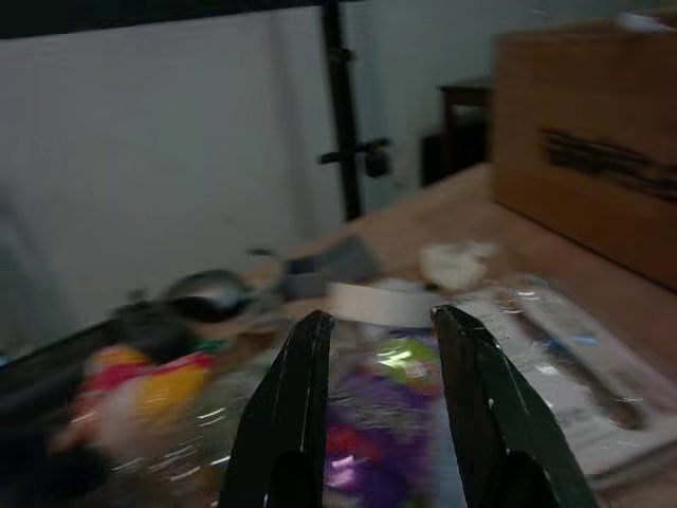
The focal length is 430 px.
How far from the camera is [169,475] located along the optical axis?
16.1 centimetres

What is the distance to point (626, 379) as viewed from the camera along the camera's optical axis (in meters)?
0.243

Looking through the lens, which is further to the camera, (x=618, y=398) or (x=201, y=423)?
(x=618, y=398)

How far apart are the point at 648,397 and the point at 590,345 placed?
40 millimetres

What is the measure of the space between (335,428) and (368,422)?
1.5cm

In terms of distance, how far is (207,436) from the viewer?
16.9cm

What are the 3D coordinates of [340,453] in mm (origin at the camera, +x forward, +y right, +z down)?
(180, -2, 86)

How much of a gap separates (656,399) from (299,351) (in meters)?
0.238

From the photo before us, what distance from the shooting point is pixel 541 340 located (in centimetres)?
26.0

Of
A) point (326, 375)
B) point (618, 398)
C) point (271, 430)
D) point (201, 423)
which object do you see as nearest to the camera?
point (271, 430)

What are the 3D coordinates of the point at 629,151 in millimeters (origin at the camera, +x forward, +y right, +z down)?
(334, 222, -75)

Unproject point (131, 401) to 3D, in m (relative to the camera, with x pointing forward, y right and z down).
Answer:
(0.207, -0.104, 0.074)

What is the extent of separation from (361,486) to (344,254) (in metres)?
0.251

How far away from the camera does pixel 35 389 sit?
265 mm

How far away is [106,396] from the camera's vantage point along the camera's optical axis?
0.716ft

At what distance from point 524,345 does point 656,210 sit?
173mm

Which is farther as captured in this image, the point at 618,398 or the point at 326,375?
the point at 618,398

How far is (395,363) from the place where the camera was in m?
0.215

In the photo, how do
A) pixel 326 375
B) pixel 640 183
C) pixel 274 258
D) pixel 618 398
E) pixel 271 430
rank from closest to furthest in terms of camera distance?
1. pixel 271 430
2. pixel 326 375
3. pixel 618 398
4. pixel 640 183
5. pixel 274 258

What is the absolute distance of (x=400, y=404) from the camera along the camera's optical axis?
193mm

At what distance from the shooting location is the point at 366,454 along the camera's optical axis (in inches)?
7.03

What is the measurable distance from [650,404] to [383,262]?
24.0 centimetres

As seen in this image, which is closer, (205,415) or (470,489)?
(470,489)
